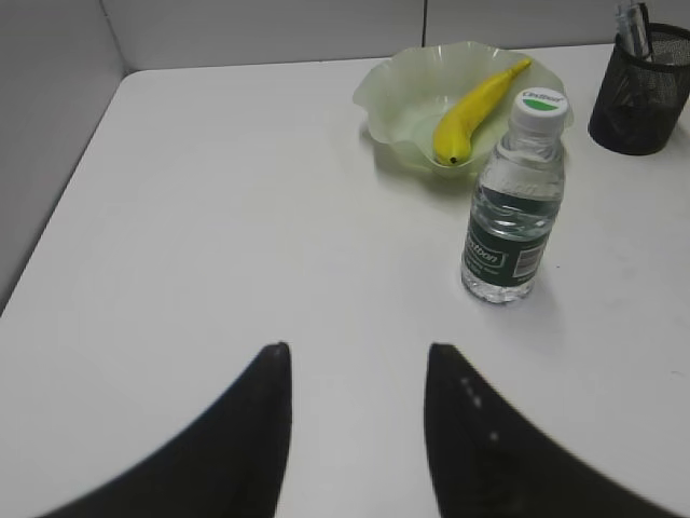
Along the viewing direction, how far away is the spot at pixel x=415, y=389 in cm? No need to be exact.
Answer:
about 38 centimetres
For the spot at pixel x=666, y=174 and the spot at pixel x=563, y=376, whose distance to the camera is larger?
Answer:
the spot at pixel x=666, y=174
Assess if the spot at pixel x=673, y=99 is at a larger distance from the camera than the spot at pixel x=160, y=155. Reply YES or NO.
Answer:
NO
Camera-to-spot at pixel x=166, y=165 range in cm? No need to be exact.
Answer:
about 57 centimetres
